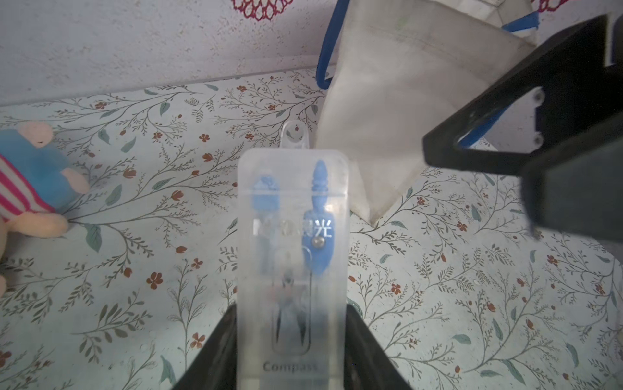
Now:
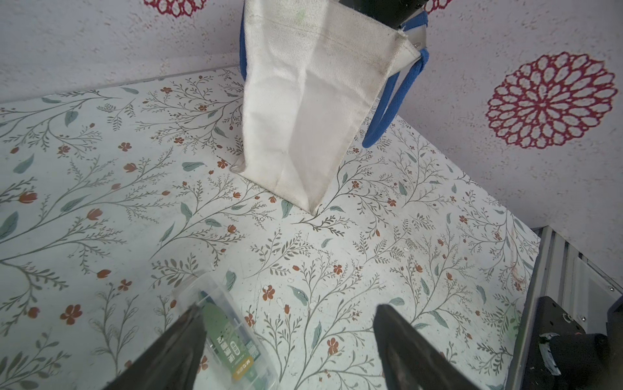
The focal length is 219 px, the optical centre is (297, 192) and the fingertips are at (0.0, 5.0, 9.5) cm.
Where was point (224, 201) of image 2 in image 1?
[286, 199]
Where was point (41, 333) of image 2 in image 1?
[131, 291]
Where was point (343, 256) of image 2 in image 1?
[402, 276]
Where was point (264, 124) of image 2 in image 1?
[340, 127]
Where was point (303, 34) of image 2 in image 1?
[401, 40]
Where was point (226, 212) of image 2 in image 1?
[287, 211]
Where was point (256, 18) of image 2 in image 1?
[354, 22]
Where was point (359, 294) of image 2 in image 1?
[418, 321]
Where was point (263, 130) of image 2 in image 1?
[338, 133]
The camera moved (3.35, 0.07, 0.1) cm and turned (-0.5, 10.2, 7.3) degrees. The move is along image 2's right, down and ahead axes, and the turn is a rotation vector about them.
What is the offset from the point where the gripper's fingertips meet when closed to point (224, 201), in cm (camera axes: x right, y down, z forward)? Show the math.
Match in image 1: (286, 199)
Lens distortion: small
With the camera's turn undone = (286, 199) rotated by (0.5, -10.2, -7.3) degrees = (247, 201)
Disparity in x = 247 - 224 = 23 px
Pixels from centre = 247 - 297 = -50 px
Depth = (focal length * move right - pixels from centre * move ahead) / disparity = (219 * 3.35 - (-50) * 0.1) / 23 = (733.65 - (-5)) / 23 = 738.65 / 23 = 32.1 cm
Right of the camera: about -10.6 cm
Down from the camera: about 1.2 cm
Offset = (right, down, depth) - fingertips = (-10.6, 1.2, 32.1) - (0.0, 5.0, 9.5) = (-10.6, -3.8, 22.6) cm
Would the fingertips close on that exact spot? no
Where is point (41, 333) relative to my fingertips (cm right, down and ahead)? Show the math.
Match in image 1: (131, 291)
Lens distortion: small
With the camera's turn undone = (131, 291) rotated by (0.5, -10.2, -7.3) degrees = (78, 331)
Disparity in x = 78 - 41 = 37 px
Pixels from centre = 78 - 297 = -219 px
Depth = (focal length * move right - pixels from centre * move ahead) / disparity = (219 * 3.35 - (-219) * 0.1) / 37 = (733.65 - (-21.9)) / 37 = 755.55 / 37 = 20.4 cm
Right of the camera: about -24.0 cm
Down from the camera: about 12.4 cm
Offset = (right, down, depth) - fingertips = (-24.0, 12.4, 20.4) - (0.0, 5.0, 9.5) = (-24.0, 7.4, 10.9) cm
Would the fingertips close on that exact spot? no
